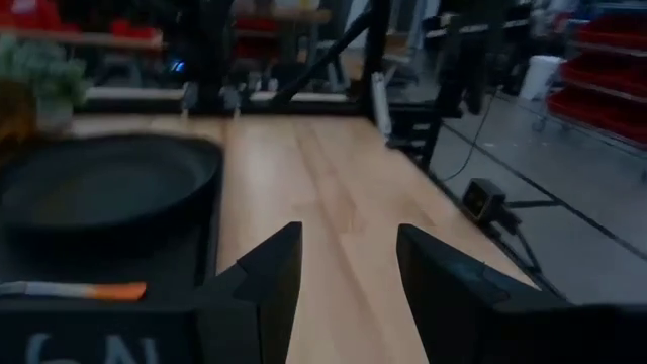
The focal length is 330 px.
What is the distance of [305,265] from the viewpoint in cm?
36.8

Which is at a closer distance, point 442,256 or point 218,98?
point 442,256

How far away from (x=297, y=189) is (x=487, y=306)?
44.6cm

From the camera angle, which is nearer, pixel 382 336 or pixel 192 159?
pixel 382 336

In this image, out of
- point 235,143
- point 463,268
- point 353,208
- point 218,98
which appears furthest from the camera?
point 218,98

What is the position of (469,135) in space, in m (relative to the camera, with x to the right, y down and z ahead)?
(1.571, -0.533, 3.569)

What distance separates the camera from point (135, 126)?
0.639 metres

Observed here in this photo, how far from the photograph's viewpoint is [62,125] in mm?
594

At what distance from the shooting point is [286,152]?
606 mm

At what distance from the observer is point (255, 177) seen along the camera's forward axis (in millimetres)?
521

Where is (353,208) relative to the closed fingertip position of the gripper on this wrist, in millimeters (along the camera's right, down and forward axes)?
(29, 15, 360)

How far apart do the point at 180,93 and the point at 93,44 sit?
5.784ft

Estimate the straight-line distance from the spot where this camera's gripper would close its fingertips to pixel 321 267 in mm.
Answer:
268

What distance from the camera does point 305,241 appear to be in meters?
0.403

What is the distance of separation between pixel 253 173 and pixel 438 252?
47.1cm

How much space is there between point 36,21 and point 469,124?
3870mm

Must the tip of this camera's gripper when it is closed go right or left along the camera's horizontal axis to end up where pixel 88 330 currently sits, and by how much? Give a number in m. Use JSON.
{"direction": "left", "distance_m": 0.035}

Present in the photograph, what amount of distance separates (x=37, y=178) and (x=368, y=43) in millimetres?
661

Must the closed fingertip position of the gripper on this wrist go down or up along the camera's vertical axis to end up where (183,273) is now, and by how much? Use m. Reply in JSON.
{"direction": "down", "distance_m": 0.074}

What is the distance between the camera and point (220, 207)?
0.437 meters

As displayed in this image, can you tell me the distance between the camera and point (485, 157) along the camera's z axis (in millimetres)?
3178

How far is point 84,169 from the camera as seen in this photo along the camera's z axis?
0.482m

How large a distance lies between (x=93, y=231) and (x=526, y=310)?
0.394 meters

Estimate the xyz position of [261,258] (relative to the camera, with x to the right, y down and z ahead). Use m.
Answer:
(-0.015, 0.018, 0.078)

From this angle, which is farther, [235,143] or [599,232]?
[599,232]

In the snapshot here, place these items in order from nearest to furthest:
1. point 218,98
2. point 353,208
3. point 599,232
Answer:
point 353,208 → point 218,98 → point 599,232

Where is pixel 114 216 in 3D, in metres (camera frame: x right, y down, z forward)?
(-0.261, 0.040, 0.401)
